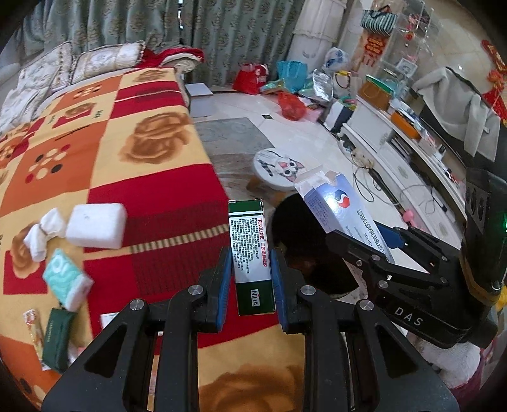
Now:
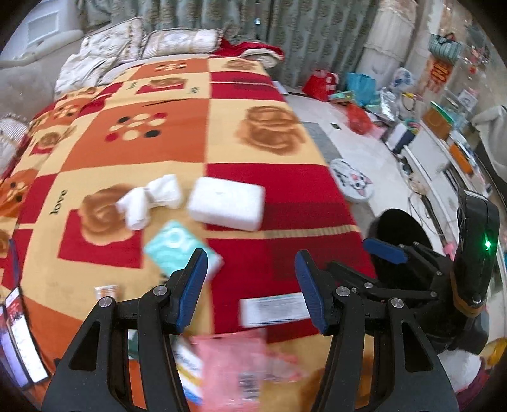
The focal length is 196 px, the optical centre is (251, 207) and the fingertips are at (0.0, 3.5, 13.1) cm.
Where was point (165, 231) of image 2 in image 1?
[52, 258]
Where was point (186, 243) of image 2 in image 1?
[63, 267]
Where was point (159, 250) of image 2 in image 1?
[49, 276]
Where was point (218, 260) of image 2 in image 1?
[83, 279]
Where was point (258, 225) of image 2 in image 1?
[119, 243]
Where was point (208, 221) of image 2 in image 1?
[84, 245]
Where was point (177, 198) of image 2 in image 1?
[62, 228]
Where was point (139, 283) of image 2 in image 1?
[46, 305]
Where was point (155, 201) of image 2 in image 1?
[48, 234]
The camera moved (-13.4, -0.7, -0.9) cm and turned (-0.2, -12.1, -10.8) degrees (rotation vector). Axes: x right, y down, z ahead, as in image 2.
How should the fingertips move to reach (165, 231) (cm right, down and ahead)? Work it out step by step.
In image 1: (52, 258)
Lens distortion: too large to triangulate
Estimated depth ≈ 20.7 cm
Right of the camera ≈ -9.8 cm
Down from the camera ≈ 2.7 cm
From the fingertips = (right, down, depth) − fingertips = (-9.8, 2.7, 20.7) − (0.0, 3.5, 13.1) = (-9.8, -0.8, 7.6) cm
Is that point where the fingertips would close? no
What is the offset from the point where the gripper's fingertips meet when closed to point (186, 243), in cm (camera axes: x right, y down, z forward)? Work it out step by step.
In image 1: (63, 267)
Lens distortion: too large to triangulate
Estimated depth ≈ 20.0 cm
Right of the camera ≈ -6.9 cm
Down from the camera ≈ 3.9 cm
From the fingertips = (right, down, depth) − fingertips = (-6.9, 3.9, 20.0) − (0.0, 3.5, 13.1) = (-6.9, 0.4, 6.9) cm
Is that point where the fingertips would close? no
